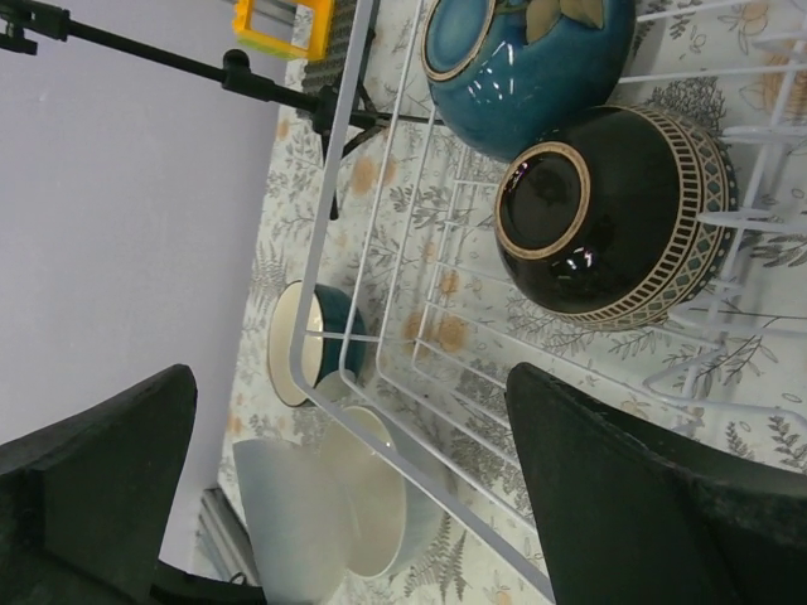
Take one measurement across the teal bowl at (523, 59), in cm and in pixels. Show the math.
Physical span ≈ 9.8 cm
Opposite edges: (429, 81), (617, 81)
Apparent span = 617 - 429 = 188 px
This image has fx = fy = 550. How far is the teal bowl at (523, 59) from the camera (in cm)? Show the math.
Distance = focal length × physical span / apparent span = 550 × 9.8 / 188 = 28.7 cm
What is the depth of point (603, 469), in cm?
9.2
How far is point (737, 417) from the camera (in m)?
0.25
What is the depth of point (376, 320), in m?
0.50
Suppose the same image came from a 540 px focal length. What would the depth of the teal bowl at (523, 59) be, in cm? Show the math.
Distance = focal length × physical span / apparent span = 540 × 9.8 / 188 = 28.1 cm
